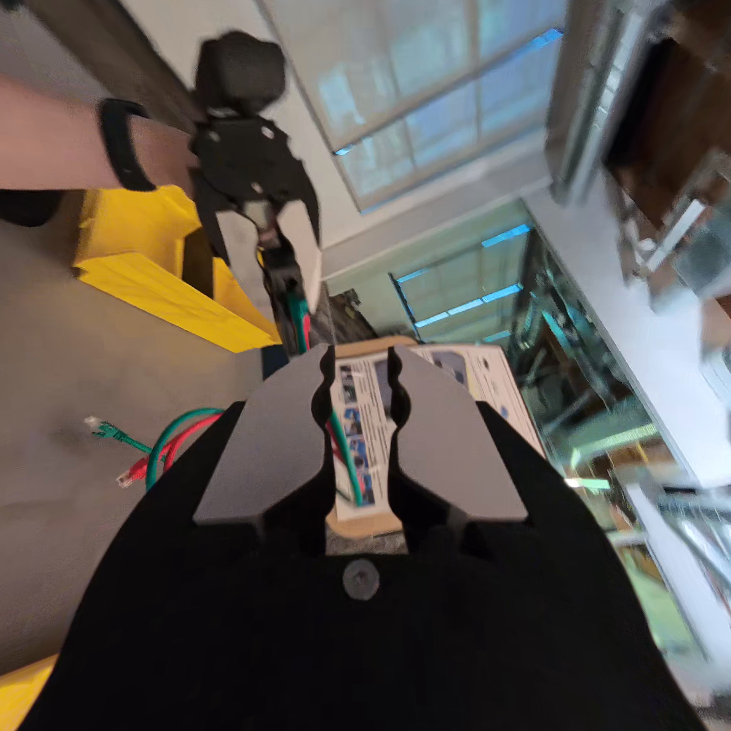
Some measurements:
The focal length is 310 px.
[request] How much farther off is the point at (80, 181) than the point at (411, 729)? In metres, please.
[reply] 0.23m
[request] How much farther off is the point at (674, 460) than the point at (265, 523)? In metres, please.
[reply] 2.28m
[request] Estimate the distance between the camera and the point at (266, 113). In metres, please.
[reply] 2.41m
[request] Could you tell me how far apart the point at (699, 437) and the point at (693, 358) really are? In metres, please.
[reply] 0.59m
